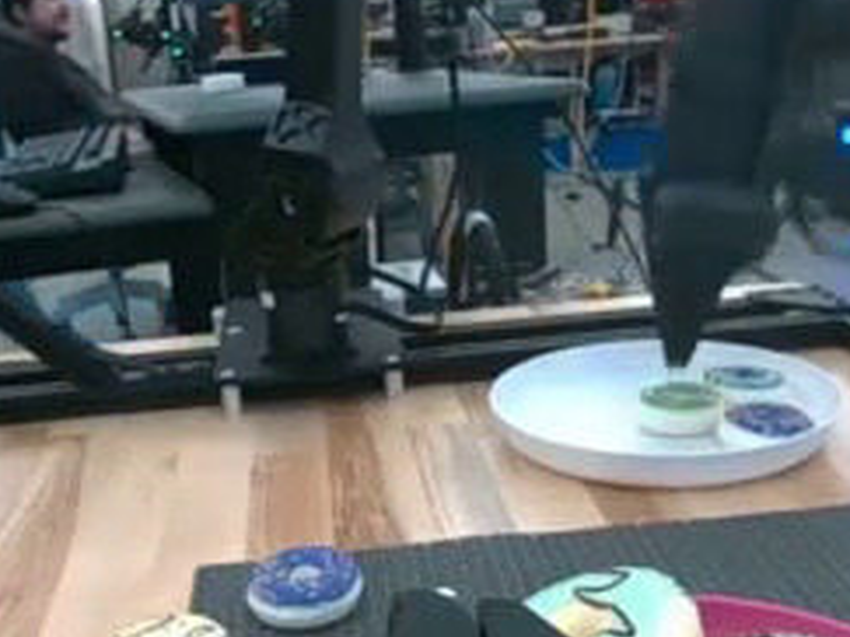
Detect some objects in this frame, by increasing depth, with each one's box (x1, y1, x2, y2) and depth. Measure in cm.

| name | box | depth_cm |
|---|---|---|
| blue frosted cookie | [248, 546, 364, 630] | 48.2 |
| white round plate | [490, 340, 840, 486] | 64.3 |

